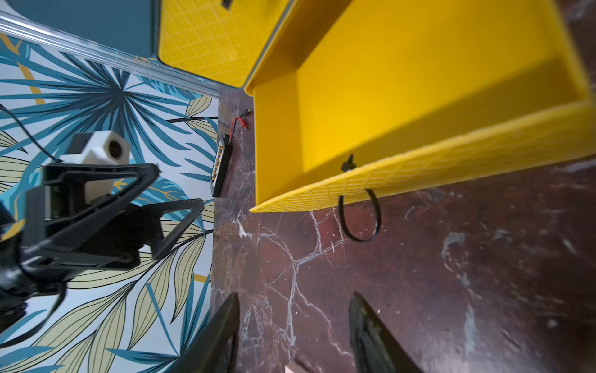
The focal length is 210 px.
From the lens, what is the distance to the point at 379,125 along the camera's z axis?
0.156m

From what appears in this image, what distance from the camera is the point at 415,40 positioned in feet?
0.448

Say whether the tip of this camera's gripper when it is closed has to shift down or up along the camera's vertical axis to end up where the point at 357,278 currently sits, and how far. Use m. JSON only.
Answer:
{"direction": "down", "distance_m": 0.019}

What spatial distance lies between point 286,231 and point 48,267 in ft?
0.676

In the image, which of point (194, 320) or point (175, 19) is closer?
point (175, 19)

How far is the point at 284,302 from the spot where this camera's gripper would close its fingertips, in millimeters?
178

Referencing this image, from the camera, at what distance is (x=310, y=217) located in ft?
0.739

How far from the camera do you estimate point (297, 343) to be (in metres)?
0.223

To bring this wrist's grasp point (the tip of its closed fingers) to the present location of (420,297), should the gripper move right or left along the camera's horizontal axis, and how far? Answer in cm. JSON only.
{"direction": "right", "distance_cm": 7.7}

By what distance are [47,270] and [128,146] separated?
5.57 inches

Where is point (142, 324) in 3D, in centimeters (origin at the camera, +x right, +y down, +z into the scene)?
(-37.4, 32.7, 52.1)

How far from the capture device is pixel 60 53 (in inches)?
21.41

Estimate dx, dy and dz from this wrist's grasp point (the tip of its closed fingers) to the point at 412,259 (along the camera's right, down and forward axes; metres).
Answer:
(0.076, -0.005, 0.038)

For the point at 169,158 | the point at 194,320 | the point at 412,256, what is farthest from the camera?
the point at 169,158

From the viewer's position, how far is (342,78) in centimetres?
19.2

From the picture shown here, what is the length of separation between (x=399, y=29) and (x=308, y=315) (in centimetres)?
24.3

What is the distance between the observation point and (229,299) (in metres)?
0.088

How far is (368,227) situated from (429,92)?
0.094m

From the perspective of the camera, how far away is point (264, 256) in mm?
307

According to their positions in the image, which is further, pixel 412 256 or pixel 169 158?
pixel 169 158

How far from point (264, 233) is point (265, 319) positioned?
10.7 cm

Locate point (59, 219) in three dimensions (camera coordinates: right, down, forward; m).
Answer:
(-0.168, 0.025, 0.151)

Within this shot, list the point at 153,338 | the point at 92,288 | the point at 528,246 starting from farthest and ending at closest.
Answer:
the point at 153,338 → the point at 92,288 → the point at 528,246

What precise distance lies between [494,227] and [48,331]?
2.442 feet

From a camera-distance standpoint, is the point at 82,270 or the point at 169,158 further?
the point at 169,158

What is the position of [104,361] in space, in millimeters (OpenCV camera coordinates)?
(-425, 375, 473)

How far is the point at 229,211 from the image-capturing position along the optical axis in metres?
0.471
